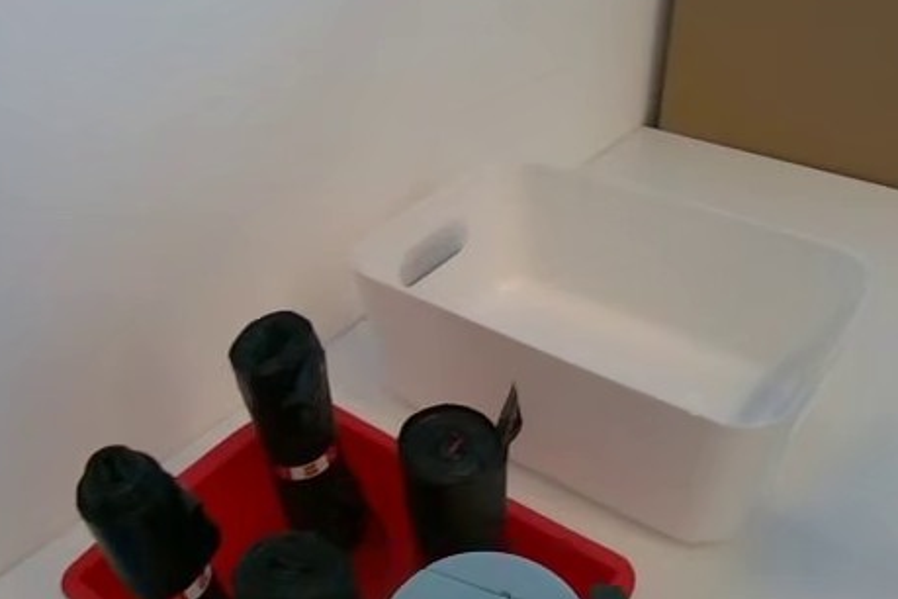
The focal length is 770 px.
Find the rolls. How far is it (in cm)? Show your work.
Location: (282, 394)
Endpoints: (263, 450), (336, 426)
Span in the image = √((336 - 263)² + (450 - 426)²) = 77 px
Physical span ≈ 3.8 cm
Depth = focal length · physical span / span in the image = 770 · 3.8 / 77 = 38.0 cm
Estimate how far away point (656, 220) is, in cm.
56.4
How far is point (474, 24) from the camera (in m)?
0.624
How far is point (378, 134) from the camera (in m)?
0.587
